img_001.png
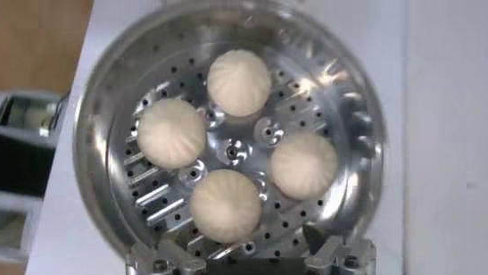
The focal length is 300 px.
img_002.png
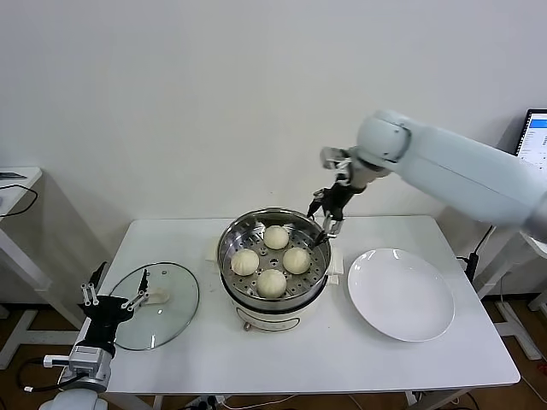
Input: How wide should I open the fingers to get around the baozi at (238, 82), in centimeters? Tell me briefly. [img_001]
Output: The span of the baozi at (238, 82) from edge to edge is 7.3 cm.
